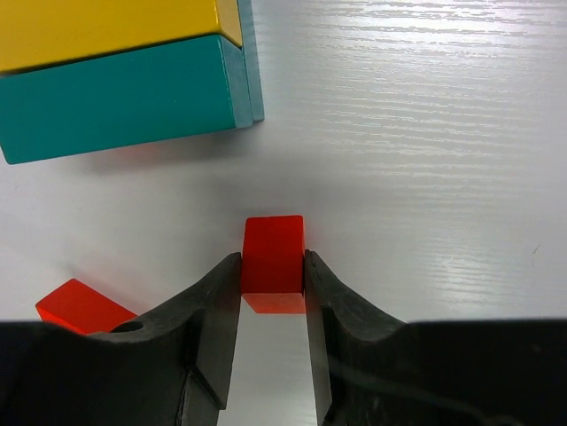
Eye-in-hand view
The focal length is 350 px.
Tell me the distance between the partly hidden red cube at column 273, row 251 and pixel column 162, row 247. I'd say 2.3 in.
